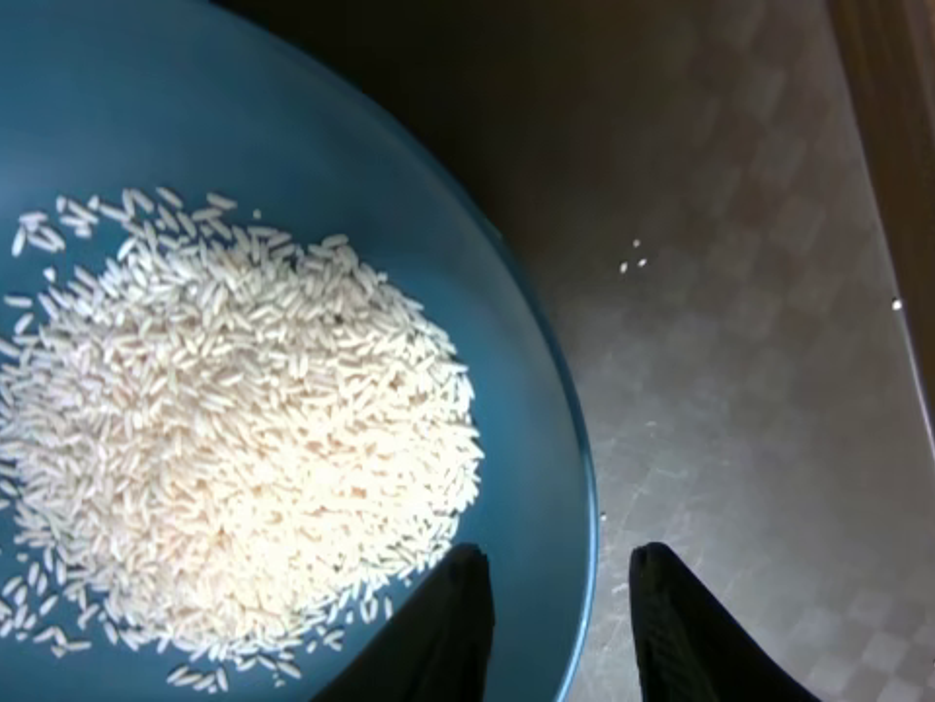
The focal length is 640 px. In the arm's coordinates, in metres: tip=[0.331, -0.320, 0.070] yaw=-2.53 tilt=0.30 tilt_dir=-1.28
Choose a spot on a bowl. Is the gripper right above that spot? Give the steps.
Bowl: pixel (102, 98)
Where the gripper would land: (526, 450)
Gap right in the image ~ -0.090 m
Gap up in the image ~ 0.079 m
Image right, in the arm's axes = (cos(yaw), sin(yaw)) = (cos(-2.53), sin(-2.53)) = (-0.819, -0.574)
Image up, in the arm's axes = (-sin(yaw), cos(yaw)) = (0.574, -0.819)
Move = gap right * image right + gap up * image up = -0.090 * (-0.819, -0.574) + 0.079 * (0.574, -0.819) = (0.119, -0.013) m
Goal = tip + move = (0.331, -0.320) + (0.119, -0.013) = (0.450, -0.333) m
Length of the move = sqrt(0.119**2 + (-0.013)**2) = 0.120 m
Lined up (within 0.02 m)? 0.120 >= 0.02, so no
